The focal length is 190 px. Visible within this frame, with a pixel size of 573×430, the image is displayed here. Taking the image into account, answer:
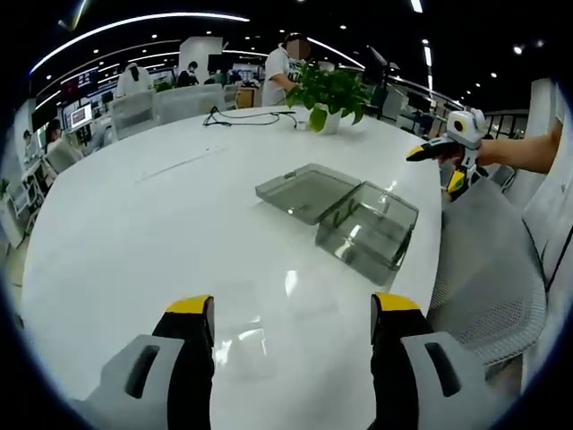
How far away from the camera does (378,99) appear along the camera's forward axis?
5.373 ft

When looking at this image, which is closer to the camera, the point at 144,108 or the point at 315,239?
the point at 315,239

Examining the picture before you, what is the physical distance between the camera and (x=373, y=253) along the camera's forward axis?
192 mm

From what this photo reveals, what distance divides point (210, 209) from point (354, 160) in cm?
42.3

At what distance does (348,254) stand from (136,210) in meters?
0.359

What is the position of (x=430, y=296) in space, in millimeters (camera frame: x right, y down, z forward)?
(198, 117, 194)

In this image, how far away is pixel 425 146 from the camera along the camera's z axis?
0.303m

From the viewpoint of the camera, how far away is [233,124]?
0.714 meters

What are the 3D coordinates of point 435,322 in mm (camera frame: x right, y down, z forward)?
(198, 148, 167)

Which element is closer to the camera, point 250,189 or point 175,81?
point 250,189

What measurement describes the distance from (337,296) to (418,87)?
242.59 inches

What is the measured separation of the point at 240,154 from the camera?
466 millimetres

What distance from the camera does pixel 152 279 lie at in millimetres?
175

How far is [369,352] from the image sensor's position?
0.144 metres

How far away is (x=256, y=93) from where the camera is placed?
3.750m

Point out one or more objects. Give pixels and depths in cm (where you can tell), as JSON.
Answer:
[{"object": "box", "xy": [367, 228], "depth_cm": 29.1}, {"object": "grey mesh chair", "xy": [488, 287]}]

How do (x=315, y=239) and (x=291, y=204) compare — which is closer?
(x=315, y=239)

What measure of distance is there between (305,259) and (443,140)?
37.7cm
